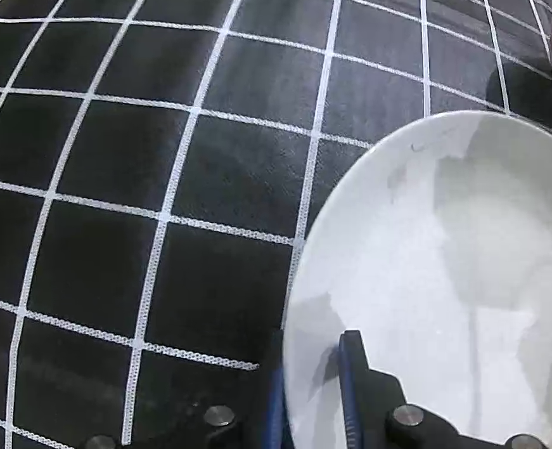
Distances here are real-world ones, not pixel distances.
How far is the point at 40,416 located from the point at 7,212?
0.267 ft

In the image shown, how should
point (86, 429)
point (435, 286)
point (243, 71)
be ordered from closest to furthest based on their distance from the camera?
1. point (86, 429)
2. point (435, 286)
3. point (243, 71)

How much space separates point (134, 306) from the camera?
0.426 ft

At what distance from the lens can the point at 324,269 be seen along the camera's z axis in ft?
0.39

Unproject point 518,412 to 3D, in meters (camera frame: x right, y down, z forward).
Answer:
(0.104, 0.082, 0.130)

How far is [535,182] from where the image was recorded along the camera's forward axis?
5.82 inches

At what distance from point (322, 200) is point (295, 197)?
11 millimetres

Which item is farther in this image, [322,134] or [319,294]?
[322,134]

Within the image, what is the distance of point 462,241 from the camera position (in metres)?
0.14

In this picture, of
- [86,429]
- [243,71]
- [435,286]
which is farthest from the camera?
[243,71]

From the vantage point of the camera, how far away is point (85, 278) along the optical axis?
0.427 ft

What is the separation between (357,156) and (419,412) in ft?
0.35

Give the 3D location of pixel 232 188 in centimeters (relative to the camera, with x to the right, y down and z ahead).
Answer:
(-1.6, -1.4, 14.6)

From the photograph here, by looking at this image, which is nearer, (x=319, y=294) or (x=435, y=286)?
(x=319, y=294)

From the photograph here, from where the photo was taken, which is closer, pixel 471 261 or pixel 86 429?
pixel 86 429

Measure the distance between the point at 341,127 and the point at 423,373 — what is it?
0.10 metres

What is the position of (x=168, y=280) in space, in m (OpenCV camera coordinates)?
(-0.038, 0.020, 0.134)

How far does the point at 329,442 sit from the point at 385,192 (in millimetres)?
86

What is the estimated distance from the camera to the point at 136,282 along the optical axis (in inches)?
5.21

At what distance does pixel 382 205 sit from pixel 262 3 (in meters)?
0.12

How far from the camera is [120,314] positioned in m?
0.13

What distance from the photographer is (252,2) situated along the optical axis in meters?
0.18

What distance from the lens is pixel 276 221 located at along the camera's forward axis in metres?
0.14
